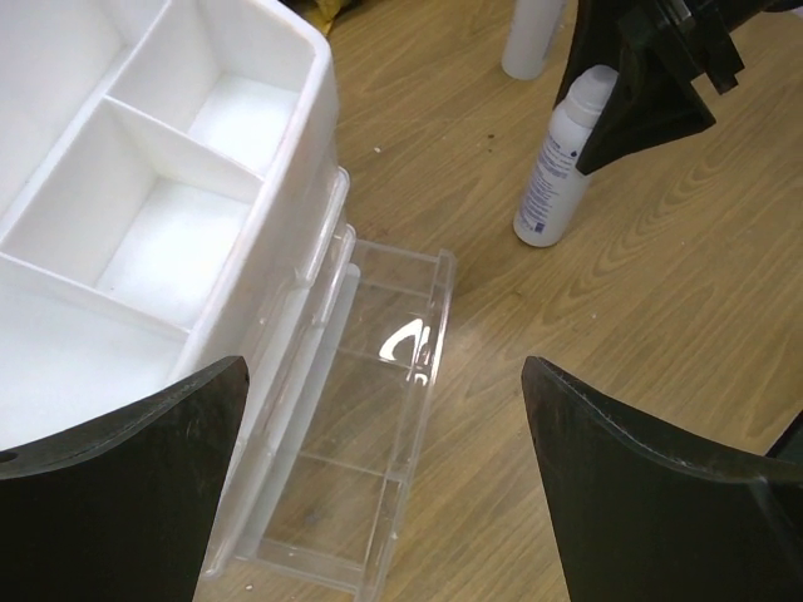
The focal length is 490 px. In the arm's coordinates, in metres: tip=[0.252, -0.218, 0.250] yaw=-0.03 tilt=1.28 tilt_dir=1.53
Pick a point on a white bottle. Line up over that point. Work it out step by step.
White bottle: pixel (556, 188)
Where the gripper would land: (386, 456)
Gap right in the picture: about 0.122 m
Gap up in the picture: about 0.178 m
Picture right, in the arm's axes = (cos(yaw), sin(yaw)) = (cos(-0.03), sin(-0.03)) = (1.000, -0.030)
Picture up, in the arm's axes = (-sin(yaw), cos(yaw)) = (0.030, 1.000)
Move = gap right * picture right + gap up * picture up = 0.122 * (1.000, -0.030) + 0.178 * (0.030, 1.000) = (0.127, 0.174) m
Goal = tip + move = (0.252, -0.218) + (0.127, 0.174) = (0.379, -0.044) m
Length of the move = sqrt(0.127^2 + 0.174^2) = 0.215 m
Lined up to begin with (within 0.02 m)? 0.215 >= 0.02, so no
